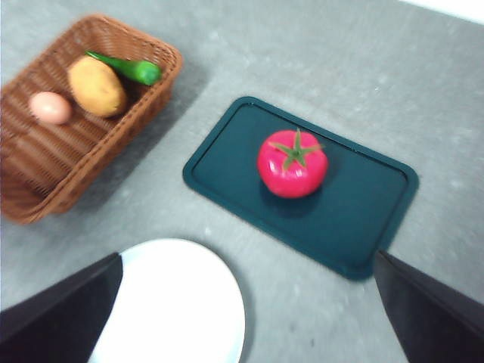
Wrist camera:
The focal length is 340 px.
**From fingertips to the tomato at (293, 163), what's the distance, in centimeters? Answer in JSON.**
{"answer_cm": 25.5}

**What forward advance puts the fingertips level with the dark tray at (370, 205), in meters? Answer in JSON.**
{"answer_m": 0.266}

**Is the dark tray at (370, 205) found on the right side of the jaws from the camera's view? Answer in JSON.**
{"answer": true}

